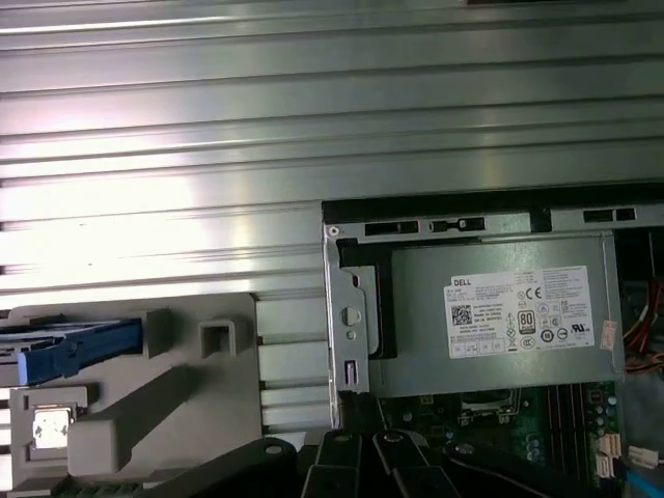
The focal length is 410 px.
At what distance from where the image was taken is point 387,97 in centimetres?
38.1

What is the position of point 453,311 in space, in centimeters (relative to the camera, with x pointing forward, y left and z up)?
(21.3, -6.3, -3.0)

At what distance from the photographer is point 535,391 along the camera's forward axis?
0.352 m

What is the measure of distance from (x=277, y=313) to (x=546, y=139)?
298 millimetres

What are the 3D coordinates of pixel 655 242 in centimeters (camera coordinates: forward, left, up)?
(21.8, -17.4, 0.7)

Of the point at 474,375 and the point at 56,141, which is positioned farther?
the point at 56,141

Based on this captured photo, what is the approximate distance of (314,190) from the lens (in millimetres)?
376

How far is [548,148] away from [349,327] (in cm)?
30.0

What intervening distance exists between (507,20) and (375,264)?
32.6 centimetres

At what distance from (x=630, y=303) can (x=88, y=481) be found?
48.5 cm

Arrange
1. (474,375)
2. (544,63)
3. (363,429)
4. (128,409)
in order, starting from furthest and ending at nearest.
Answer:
(544,63) > (128,409) > (474,375) > (363,429)

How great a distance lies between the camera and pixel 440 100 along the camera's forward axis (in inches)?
15.03

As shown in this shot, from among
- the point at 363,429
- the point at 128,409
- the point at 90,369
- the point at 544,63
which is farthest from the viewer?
the point at 544,63

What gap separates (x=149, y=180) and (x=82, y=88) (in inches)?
4.24

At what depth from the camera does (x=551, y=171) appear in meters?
0.381

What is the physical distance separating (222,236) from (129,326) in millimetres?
110

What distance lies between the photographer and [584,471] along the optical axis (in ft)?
1.141

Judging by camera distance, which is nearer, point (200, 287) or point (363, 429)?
point (363, 429)

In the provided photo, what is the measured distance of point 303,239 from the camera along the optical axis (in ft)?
1.228

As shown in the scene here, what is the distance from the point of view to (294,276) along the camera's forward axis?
0.373 metres

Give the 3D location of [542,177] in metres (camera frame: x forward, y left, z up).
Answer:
(0.380, -0.196, 0.071)

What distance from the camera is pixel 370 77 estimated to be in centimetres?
38.2

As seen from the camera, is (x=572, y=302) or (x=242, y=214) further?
(x=242, y=214)
